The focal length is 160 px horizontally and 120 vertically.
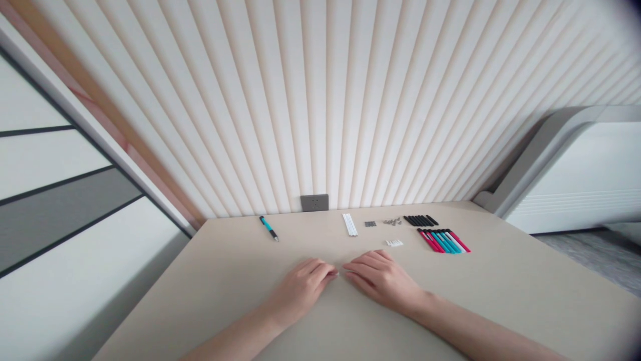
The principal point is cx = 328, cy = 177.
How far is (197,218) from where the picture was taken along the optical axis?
0.53 metres

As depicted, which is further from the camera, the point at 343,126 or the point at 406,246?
the point at 343,126

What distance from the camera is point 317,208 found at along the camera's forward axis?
1.733 feet

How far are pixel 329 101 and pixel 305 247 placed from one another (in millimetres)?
873

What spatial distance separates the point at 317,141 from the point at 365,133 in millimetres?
296

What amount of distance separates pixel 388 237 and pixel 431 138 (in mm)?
367

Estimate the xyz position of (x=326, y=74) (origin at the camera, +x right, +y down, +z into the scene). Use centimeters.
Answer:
(-0.9, -64.5, 74.9)

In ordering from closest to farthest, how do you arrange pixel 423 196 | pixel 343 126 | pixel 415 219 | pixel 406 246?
pixel 406 246
pixel 415 219
pixel 423 196
pixel 343 126

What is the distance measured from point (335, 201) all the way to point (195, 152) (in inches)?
41.50

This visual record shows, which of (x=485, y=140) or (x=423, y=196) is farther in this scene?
(x=423, y=196)

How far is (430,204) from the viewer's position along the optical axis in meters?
0.58

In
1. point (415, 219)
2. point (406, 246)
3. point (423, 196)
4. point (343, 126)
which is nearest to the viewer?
point (406, 246)

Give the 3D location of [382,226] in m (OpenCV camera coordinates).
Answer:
(0.160, 0.192, 0.468)

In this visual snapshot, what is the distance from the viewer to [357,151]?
1.03 metres

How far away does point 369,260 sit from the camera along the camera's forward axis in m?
0.30

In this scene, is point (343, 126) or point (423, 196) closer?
point (423, 196)

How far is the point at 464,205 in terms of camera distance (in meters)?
0.59

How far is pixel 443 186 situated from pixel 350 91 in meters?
0.72

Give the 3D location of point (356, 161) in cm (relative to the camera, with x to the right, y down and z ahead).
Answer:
(19.3, -15.0, 108.2)

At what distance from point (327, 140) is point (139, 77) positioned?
3.190 ft

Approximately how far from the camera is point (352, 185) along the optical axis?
1238 millimetres

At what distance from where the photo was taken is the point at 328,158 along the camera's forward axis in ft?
3.51

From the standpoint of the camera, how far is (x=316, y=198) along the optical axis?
50.3 cm
